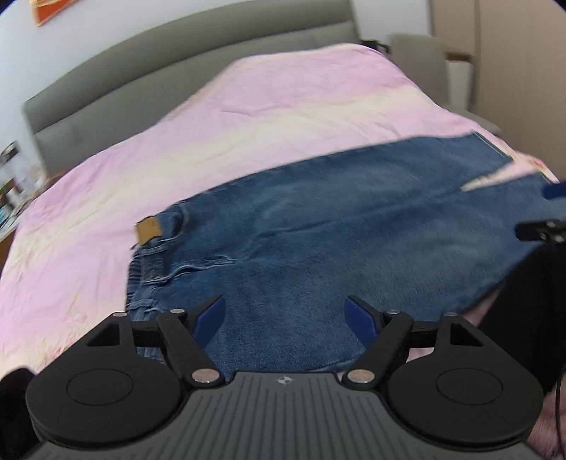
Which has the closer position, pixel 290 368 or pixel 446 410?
pixel 446 410

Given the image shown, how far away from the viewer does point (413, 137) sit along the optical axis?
588mm

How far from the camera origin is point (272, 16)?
1004mm

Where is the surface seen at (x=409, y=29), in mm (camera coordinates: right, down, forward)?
(884, -1467, 1295)

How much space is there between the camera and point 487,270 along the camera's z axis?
340mm

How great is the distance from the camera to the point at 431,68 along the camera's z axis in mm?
1041

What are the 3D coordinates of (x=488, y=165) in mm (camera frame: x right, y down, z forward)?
(502, -177, 494)

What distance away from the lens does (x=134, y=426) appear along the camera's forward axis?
3.9 cm

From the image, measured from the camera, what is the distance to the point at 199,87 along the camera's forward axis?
106.9cm

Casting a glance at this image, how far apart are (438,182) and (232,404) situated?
1.840ft

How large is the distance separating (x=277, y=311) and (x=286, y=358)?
0.229 ft

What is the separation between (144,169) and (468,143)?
94.7 cm

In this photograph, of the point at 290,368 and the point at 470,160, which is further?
the point at 470,160

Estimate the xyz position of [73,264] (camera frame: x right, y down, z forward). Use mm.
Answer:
(-514, 66, 493)

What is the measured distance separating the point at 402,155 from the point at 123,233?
65.9cm

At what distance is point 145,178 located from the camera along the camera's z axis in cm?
68.2

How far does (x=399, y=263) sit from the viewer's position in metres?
0.381

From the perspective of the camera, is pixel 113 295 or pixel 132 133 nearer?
pixel 113 295

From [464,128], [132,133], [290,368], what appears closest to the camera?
[290,368]

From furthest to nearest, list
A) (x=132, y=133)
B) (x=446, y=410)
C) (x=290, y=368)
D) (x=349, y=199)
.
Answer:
1. (x=132, y=133)
2. (x=349, y=199)
3. (x=290, y=368)
4. (x=446, y=410)

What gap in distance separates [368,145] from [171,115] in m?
0.878

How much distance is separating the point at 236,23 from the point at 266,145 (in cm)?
89.4

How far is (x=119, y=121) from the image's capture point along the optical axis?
1027 millimetres
